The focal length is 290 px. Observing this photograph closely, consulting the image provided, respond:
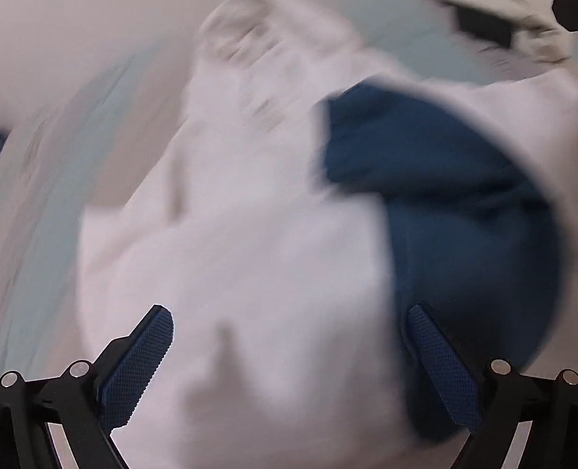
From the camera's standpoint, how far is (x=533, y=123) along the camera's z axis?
16.5cm

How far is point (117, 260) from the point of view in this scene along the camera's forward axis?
19.7 cm

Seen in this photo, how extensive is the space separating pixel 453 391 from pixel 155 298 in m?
0.168

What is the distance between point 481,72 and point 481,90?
4.28 inches

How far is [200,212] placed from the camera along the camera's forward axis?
0.207 meters

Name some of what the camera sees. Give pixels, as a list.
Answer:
- white garment (272, 249)

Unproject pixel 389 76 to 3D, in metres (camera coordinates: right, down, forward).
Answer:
(0.091, -0.145, 0.230)

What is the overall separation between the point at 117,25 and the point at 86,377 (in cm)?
81.4

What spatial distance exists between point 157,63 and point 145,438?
0.571 m

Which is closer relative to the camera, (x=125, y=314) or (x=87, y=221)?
(x=125, y=314)

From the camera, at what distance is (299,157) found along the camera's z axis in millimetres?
217

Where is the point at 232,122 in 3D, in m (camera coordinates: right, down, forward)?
(-0.054, -0.106, 0.262)

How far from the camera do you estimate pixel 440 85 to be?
0.219 metres

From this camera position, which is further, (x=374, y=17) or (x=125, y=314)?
(x=374, y=17)

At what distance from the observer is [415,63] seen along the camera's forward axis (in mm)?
293

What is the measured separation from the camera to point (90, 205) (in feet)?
0.961

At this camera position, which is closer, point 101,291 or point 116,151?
point 101,291

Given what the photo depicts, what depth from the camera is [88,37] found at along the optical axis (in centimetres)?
50.7
